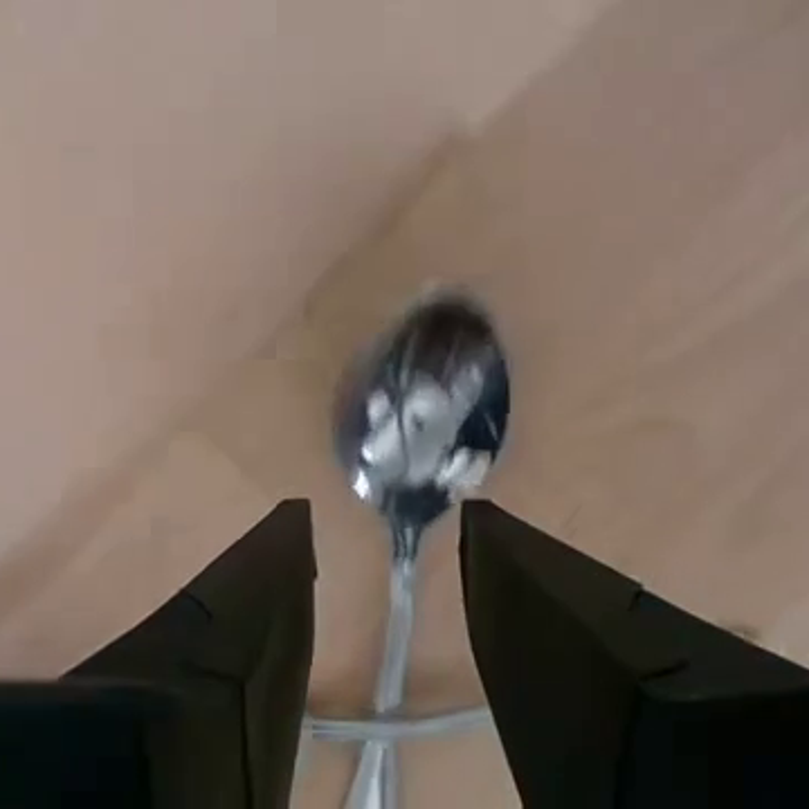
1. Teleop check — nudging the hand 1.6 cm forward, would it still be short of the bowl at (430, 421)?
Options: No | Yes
Yes
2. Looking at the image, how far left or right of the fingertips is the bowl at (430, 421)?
right 1.2 cm
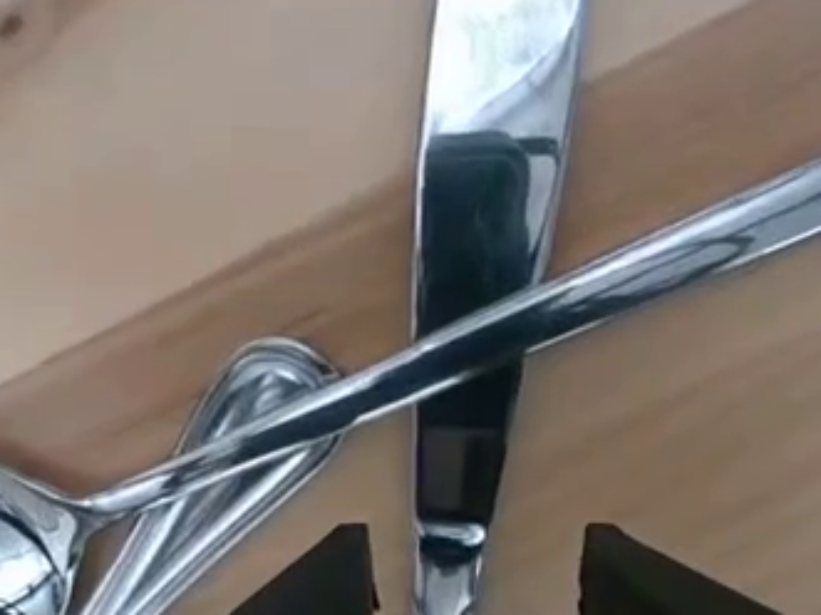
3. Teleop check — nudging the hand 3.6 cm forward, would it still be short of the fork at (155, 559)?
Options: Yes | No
No
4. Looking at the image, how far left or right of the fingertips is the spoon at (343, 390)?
left 1.8 cm
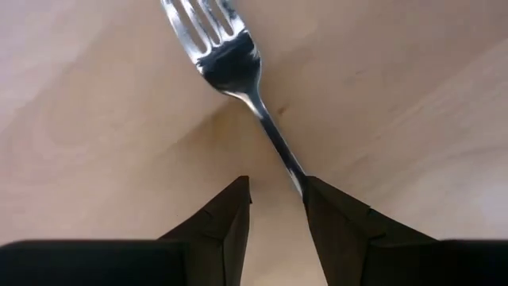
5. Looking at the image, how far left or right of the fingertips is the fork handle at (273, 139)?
left 0.3 cm
